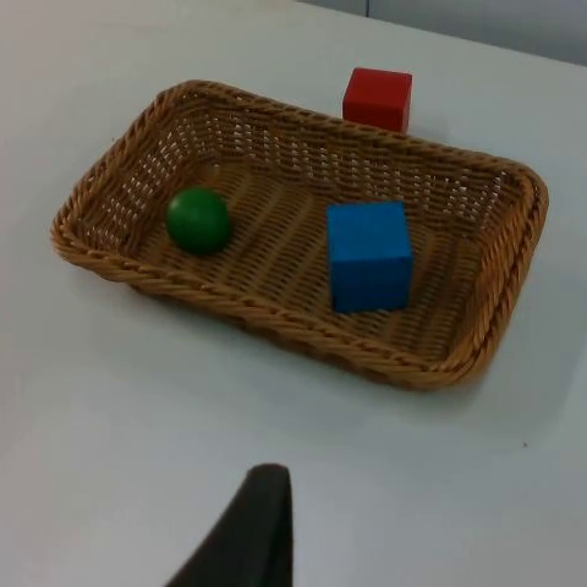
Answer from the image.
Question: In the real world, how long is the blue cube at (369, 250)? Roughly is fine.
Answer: 70 mm

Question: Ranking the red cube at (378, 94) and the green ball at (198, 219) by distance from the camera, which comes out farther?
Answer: The red cube

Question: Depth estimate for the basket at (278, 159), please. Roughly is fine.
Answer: 578 mm

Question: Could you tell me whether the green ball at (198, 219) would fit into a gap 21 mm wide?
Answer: No

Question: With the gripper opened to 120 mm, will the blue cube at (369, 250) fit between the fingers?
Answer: Yes

